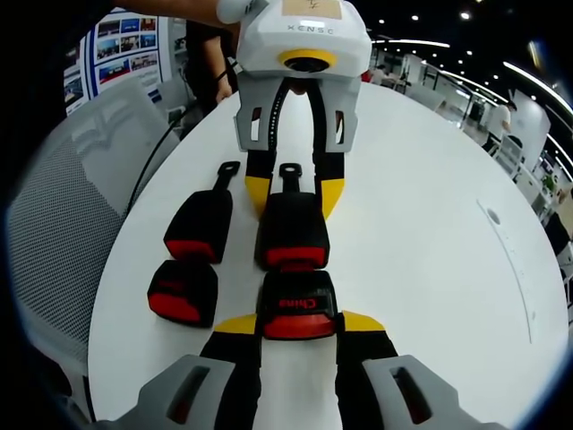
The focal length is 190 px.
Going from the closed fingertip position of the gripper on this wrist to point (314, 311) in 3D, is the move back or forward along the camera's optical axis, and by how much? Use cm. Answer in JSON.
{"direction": "back", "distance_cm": 2.1}

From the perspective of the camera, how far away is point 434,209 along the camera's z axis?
0.690 feet

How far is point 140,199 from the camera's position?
208mm

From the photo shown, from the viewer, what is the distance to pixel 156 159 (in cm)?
27.0

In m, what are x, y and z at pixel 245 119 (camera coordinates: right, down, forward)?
(-0.036, -0.078, 0.128)

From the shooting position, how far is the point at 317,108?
0.136 m

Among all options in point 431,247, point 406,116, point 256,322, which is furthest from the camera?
point 406,116

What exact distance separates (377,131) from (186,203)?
1.323 feet

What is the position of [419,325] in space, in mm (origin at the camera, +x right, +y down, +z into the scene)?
(109, 90, 118)

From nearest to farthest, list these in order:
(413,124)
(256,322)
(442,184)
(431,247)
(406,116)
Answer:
(256,322)
(431,247)
(442,184)
(413,124)
(406,116)

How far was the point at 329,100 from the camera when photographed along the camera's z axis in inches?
4.93

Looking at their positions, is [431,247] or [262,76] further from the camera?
[431,247]

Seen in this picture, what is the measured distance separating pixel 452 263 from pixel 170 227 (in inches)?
11.47

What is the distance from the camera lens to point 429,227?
0.618 ft

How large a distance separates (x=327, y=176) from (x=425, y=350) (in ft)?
0.592

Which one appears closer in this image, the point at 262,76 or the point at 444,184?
the point at 262,76

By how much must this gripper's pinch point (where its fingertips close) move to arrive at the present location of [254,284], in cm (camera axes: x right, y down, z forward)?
(-3.5, -1.1, 2.0)

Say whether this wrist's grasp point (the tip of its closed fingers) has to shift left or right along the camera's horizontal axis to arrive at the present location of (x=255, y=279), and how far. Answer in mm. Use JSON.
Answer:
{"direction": "left", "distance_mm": 35}

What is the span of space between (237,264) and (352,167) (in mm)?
201

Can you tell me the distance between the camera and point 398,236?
0.179 m

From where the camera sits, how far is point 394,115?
49.6cm

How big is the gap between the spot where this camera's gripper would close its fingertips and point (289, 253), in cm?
4.1

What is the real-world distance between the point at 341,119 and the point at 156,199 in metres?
0.241

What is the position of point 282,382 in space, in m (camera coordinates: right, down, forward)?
(-0.007, 0.111, 0.097)

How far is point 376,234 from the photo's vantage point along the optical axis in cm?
18.1

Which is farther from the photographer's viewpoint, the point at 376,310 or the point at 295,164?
the point at 295,164

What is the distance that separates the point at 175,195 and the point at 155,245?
7.6 centimetres
